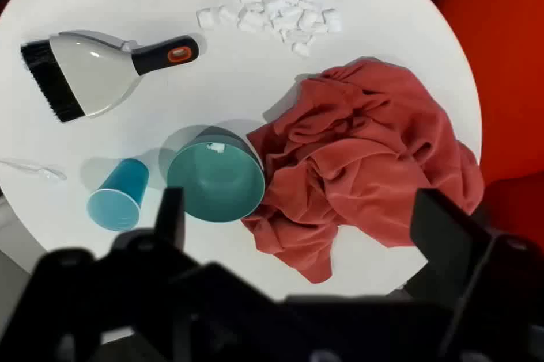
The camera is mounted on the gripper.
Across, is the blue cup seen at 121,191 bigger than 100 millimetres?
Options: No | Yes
No
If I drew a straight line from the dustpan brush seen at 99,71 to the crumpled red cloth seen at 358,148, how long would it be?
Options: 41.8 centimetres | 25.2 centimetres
41.8 centimetres
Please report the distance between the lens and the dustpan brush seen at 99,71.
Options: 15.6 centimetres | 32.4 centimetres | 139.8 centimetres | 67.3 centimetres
67.3 centimetres
